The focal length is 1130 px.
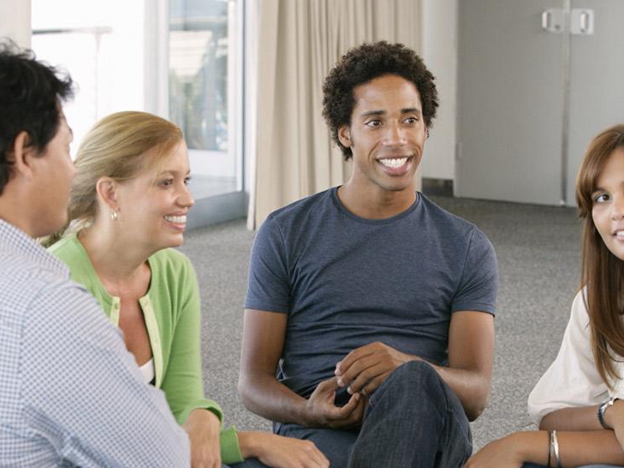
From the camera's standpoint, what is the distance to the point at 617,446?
78.4 inches

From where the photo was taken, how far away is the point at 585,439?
6.64 feet

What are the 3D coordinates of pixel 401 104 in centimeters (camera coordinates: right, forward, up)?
(20, 252, 29)

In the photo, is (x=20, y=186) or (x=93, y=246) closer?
(x=20, y=186)

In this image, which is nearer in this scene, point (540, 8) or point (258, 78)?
point (258, 78)

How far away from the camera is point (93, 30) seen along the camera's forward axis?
666 centimetres

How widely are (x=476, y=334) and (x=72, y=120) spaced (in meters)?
4.64

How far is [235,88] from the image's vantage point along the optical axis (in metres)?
7.90

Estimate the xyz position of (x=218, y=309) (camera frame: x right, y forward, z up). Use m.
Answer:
(-0.42, 5.14, -0.34)

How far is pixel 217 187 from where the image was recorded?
308 inches

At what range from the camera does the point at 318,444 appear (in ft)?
7.25

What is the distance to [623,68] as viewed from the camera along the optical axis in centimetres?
870

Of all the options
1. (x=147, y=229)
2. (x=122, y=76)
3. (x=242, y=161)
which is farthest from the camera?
(x=242, y=161)

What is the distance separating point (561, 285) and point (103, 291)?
4.08 meters

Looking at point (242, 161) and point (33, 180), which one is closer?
point (33, 180)

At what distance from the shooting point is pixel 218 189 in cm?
784

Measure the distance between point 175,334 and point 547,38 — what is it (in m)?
7.33

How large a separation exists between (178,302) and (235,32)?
19.3ft

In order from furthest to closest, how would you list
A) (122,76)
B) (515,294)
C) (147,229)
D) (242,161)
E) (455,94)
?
(455,94) → (242,161) → (122,76) → (515,294) → (147,229)

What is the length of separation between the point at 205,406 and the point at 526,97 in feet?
24.6

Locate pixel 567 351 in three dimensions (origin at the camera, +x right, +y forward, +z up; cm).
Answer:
(49, 218, -23)

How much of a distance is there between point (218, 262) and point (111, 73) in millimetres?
1397

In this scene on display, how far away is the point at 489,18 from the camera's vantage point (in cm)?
920
